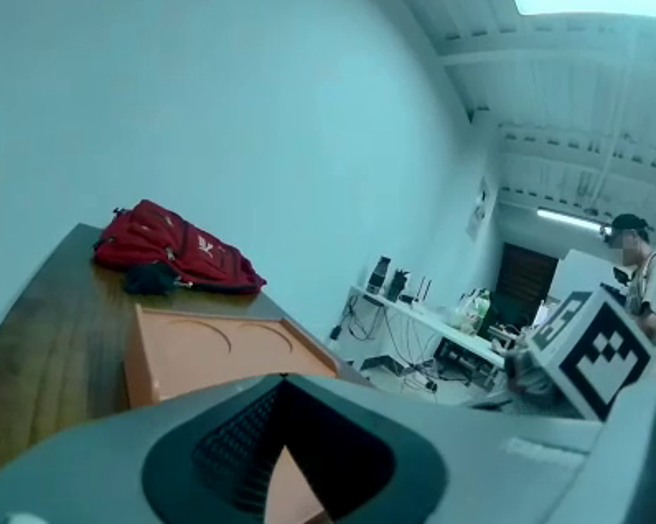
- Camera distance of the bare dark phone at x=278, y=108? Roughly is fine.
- can't see any bare dark phone
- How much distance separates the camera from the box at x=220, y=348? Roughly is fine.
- 0.26 m
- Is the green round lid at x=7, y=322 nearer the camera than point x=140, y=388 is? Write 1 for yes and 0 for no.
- no green round lid in view
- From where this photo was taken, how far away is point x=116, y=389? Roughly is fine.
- 0.19 m
